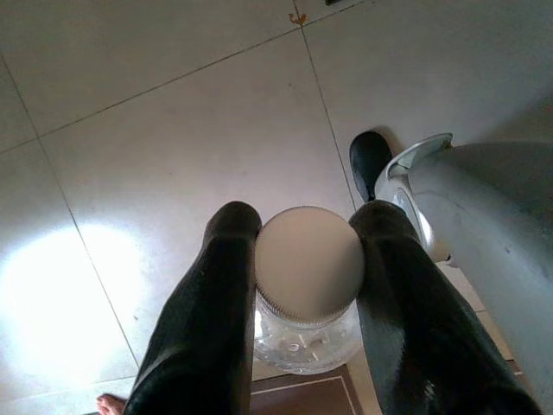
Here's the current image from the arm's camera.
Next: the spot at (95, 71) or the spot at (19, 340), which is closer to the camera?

the spot at (95, 71)

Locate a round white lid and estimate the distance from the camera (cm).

(309, 264), 8.2 cm

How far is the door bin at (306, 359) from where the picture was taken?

I can't see the door bin here.

